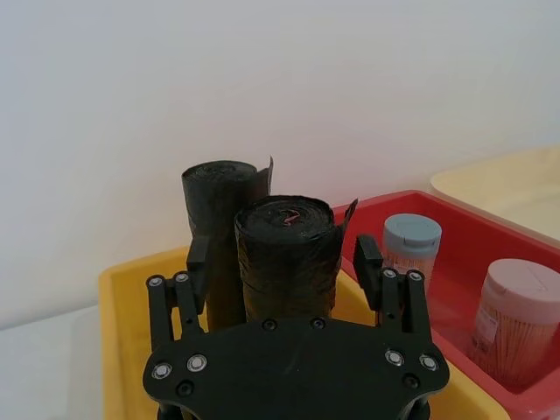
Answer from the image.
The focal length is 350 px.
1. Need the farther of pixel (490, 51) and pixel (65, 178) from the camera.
Pixel (490, 51)
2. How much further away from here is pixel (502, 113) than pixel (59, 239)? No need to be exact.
8 in
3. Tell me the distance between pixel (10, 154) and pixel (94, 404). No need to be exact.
8 in
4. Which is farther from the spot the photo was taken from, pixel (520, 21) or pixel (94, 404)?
Pixel (520, 21)
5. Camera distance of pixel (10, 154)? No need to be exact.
11 in
